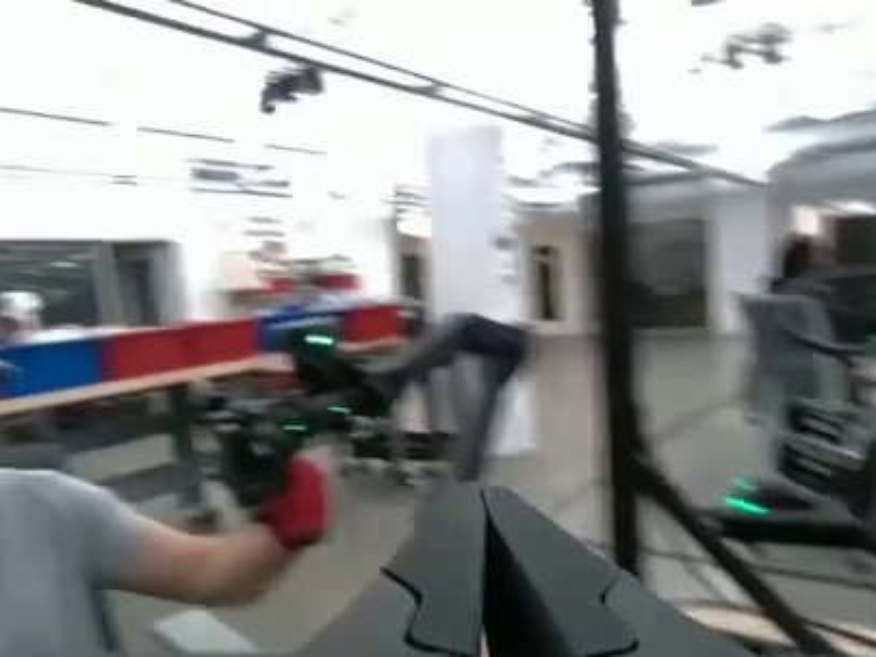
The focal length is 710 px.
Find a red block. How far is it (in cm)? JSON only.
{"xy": [150, 350], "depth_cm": 339.5}
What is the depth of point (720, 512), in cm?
107.9
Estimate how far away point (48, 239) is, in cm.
447.1
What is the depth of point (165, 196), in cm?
472.0
